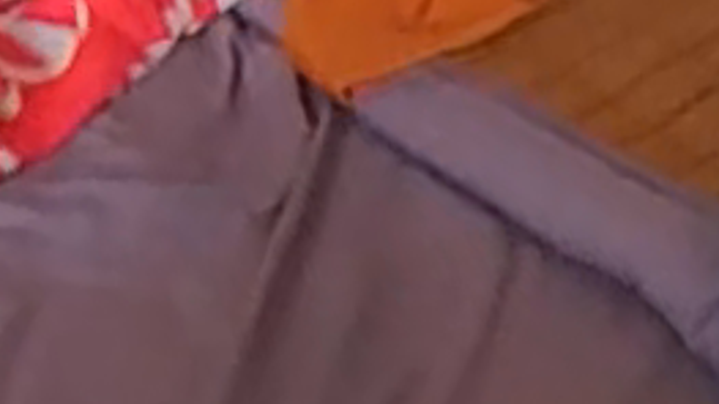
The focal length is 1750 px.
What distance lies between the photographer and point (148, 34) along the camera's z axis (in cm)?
94.4

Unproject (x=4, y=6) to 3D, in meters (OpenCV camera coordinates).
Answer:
(-0.191, -0.105, 0.935)

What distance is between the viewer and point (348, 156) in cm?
85.9

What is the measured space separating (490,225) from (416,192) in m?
0.044

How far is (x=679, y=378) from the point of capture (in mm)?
746

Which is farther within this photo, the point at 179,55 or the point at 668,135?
the point at 179,55

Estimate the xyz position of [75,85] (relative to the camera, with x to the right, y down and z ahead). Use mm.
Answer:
(-150, -61, 922)

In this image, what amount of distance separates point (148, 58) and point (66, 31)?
1.80 inches

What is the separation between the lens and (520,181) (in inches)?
32.35

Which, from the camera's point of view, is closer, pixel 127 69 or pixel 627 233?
pixel 627 233

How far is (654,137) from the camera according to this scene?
33.24 inches

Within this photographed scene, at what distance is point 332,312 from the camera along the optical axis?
84.3cm

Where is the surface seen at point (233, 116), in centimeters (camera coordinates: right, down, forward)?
(-6.5, -4.4, 90.0)

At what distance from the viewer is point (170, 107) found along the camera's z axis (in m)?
0.919

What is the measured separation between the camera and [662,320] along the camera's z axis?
2.477 ft

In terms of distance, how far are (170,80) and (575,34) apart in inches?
8.51

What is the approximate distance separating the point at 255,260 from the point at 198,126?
8.9cm

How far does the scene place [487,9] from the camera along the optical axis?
936 millimetres

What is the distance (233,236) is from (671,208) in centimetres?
21.3

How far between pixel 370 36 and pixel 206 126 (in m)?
0.096
